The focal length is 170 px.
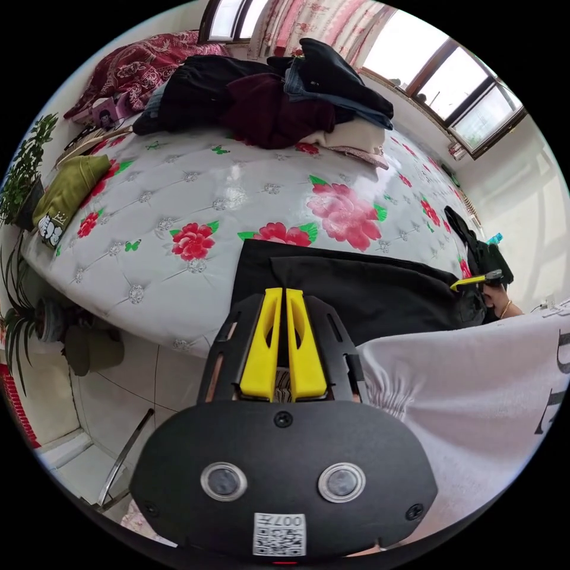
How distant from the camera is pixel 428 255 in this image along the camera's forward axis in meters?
0.50

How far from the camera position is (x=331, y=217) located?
0.41m

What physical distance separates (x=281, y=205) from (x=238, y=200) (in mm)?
106

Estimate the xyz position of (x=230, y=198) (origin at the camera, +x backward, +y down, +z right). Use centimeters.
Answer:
(-35.4, -21.9, -13.8)

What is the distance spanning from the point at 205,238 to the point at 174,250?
0.234 feet

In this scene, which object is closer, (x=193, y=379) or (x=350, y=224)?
(x=350, y=224)

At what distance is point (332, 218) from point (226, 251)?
277 mm

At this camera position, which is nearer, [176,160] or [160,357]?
[176,160]

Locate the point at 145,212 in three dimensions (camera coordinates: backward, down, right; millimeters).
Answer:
(-294, -190, -349)

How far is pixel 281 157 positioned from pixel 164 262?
0.46 metres

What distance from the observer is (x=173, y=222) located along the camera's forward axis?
1.007 feet

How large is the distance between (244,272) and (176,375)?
3.962 ft

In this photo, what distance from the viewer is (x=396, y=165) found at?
0.67 metres

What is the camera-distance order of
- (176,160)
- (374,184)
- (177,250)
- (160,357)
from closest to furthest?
(177,250)
(176,160)
(374,184)
(160,357)

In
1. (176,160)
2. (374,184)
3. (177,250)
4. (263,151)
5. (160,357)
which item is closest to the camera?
(177,250)

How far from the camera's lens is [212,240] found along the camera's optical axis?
0.32m

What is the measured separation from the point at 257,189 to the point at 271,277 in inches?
9.51

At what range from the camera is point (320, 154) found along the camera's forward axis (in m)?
0.49

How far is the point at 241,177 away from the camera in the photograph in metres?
0.38

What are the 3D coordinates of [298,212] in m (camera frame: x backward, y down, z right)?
(-0.384, -0.190, 0.028)

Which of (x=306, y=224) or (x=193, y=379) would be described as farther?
(x=193, y=379)

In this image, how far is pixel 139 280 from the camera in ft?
0.84

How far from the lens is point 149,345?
98.5 cm
